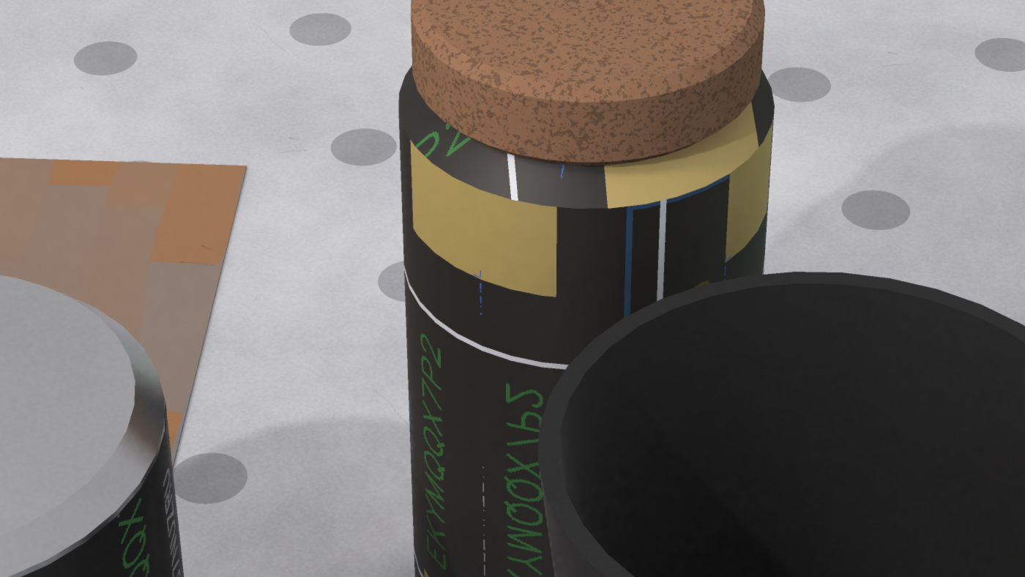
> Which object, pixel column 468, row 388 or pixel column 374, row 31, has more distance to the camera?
pixel column 374, row 31
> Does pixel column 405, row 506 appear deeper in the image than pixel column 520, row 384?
yes
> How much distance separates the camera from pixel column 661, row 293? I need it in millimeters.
434 millimeters
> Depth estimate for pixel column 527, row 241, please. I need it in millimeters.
427 millimeters
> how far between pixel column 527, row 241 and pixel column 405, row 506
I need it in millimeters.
130 millimeters
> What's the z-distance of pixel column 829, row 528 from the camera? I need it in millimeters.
438 millimeters
